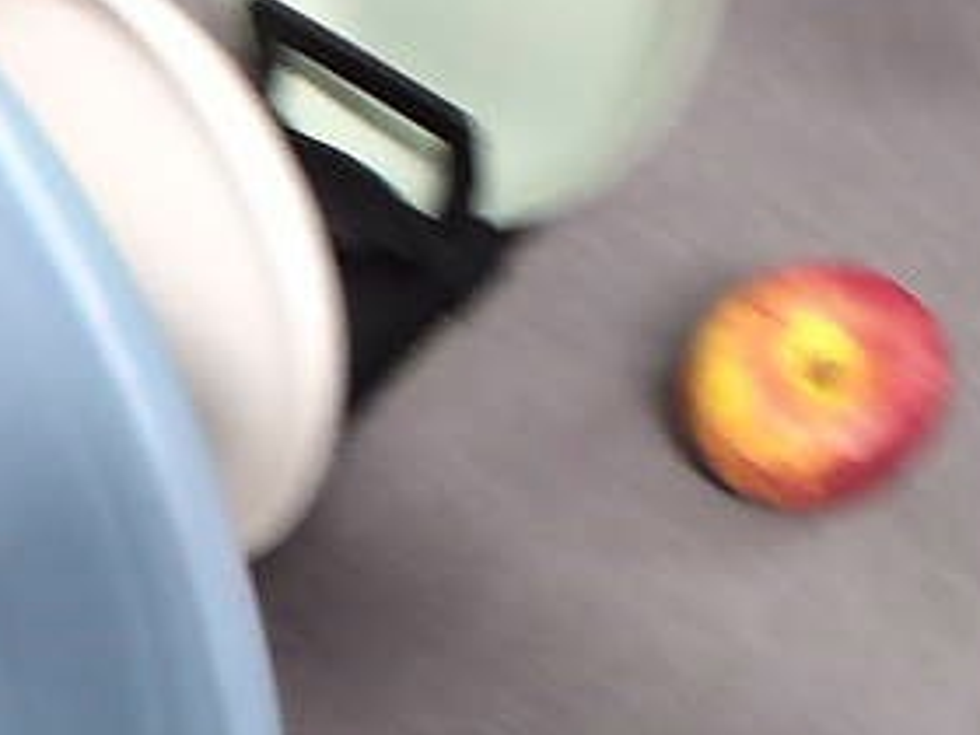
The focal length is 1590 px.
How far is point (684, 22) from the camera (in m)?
0.492
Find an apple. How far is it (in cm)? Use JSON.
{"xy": [813, 393], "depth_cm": 46.2}
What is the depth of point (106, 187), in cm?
49.6
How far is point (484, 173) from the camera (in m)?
0.528
